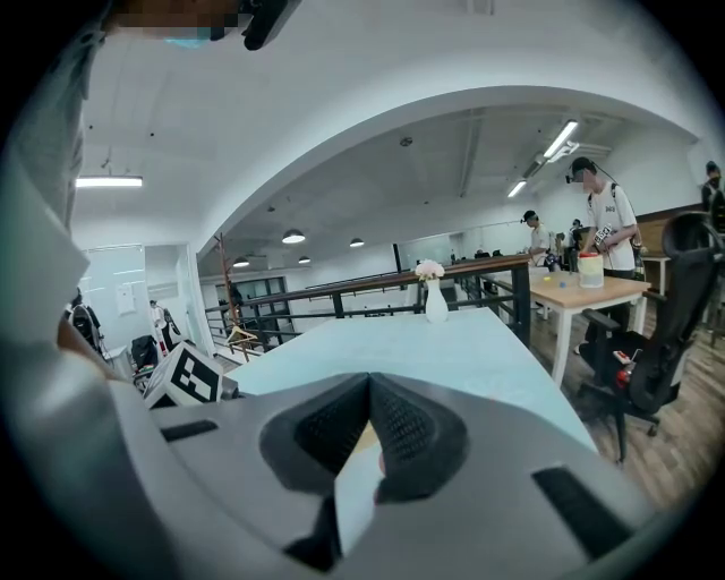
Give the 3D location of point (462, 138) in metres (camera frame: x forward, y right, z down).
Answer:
(2.597, 1.931, -3.076)

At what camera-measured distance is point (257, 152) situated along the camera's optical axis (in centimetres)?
148.8

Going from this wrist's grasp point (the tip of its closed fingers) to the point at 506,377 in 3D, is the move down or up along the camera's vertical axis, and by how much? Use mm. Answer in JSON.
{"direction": "down", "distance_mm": 150}

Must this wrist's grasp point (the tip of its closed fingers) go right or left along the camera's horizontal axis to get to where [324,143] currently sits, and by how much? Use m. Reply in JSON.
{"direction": "left", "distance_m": 0.348}

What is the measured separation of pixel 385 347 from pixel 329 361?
211 millimetres

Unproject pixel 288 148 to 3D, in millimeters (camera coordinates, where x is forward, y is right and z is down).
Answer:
(1265, -762, -1310)

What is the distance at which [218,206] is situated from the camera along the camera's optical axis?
199.0 cm

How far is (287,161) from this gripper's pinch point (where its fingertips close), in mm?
1837

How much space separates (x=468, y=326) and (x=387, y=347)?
13.24 inches

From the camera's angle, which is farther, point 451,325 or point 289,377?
point 451,325

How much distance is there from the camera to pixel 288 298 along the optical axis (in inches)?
60.84

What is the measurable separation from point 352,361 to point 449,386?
0.313 meters

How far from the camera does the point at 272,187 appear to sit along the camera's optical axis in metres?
1.512

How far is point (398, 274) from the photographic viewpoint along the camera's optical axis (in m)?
1.103

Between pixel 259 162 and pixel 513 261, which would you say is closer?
pixel 513 261

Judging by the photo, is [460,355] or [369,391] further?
[460,355]

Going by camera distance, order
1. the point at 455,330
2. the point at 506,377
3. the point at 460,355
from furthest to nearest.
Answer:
the point at 455,330, the point at 460,355, the point at 506,377

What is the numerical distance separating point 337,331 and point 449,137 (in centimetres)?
408.0

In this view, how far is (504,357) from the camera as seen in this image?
36.9 centimetres

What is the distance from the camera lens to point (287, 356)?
0.647 m

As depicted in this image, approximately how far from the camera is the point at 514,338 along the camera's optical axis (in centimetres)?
44.0

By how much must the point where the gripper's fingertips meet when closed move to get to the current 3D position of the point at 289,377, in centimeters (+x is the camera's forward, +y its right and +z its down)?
(37.3, -24.6, 23.4)

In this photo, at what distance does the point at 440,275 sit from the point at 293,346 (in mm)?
741

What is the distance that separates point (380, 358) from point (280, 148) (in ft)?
6.605

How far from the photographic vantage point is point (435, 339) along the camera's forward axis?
0.591 meters

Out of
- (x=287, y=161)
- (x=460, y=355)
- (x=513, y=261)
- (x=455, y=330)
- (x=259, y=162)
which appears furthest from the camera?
(x=259, y=162)

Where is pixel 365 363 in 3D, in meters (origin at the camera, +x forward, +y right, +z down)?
(0.522, -0.012, 0.242)
